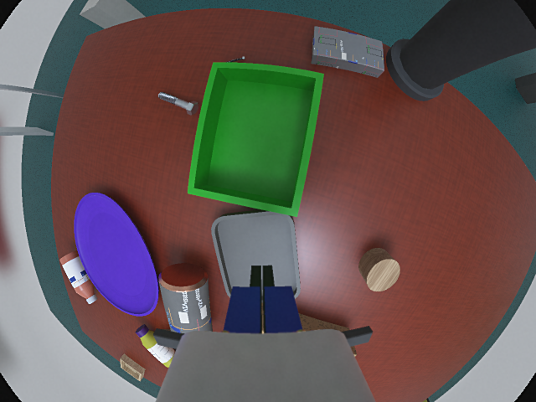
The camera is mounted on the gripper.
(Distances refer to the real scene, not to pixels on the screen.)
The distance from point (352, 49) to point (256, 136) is 15.5 cm.
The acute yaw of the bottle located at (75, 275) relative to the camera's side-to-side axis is 64°.
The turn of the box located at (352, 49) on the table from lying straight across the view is 7°.
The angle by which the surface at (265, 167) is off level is 0°.
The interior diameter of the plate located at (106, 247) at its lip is 23.6 cm.
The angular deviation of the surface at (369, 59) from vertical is 90°.
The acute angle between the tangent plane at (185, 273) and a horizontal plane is 90°.
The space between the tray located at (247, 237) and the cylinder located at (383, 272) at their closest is 8.0 cm.
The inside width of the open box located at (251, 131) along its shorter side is 10.1 cm.
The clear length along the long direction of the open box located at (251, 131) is 12.9 cm.
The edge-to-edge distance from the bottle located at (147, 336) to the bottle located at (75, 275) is 12.8 cm.
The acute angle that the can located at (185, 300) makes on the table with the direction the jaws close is 86°.
